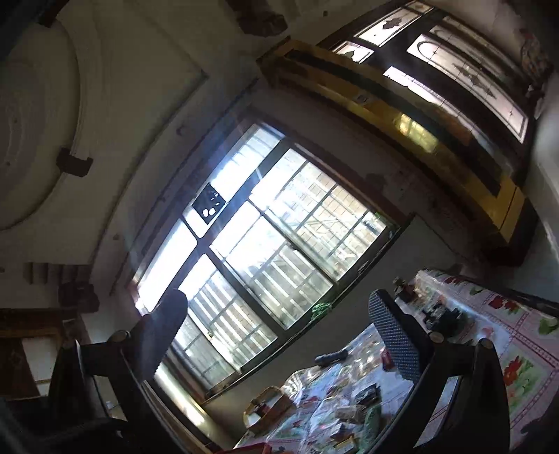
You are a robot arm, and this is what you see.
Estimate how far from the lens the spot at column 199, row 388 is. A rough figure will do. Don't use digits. six feet
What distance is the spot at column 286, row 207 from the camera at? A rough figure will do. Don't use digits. six feet
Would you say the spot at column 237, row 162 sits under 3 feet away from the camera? no
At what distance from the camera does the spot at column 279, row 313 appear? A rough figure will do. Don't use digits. six feet
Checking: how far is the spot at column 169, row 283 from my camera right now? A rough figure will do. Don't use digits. seven feet
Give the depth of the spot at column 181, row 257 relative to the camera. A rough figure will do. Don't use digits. seven feet
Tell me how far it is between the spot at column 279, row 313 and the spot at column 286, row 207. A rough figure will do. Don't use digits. three feet
